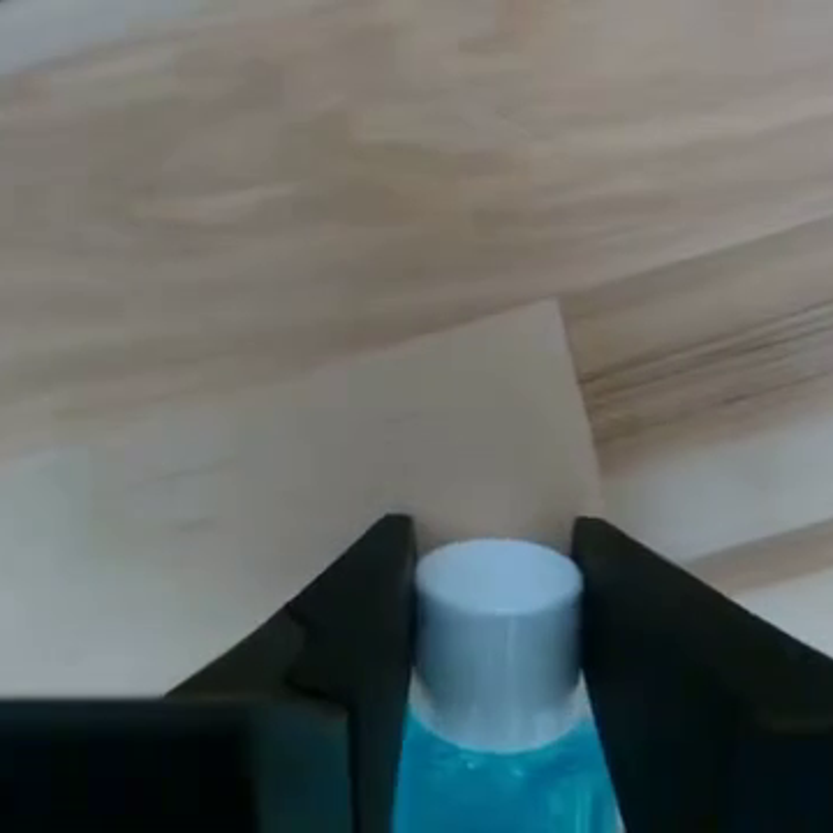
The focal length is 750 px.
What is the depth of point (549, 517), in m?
0.097
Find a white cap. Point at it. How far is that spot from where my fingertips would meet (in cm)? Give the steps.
Where the fingertips would meet: at (493, 545), depth ≈ 10.9 cm
White cap: at (500, 702), depth ≈ 8.8 cm
Forward = object depth - fingertip depth = 8.8 - 10.9 = -2.1 cm
Right of the fingertips ≈ -0.1 cm
Down from the fingertips ≈ 1.5 cm
Distance = √(forward² + right² + down²) = √((-2.1)² + (-0.1)² + 1.5²) = 2.6 cm
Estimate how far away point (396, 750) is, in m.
0.092
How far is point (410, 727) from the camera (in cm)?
9.7
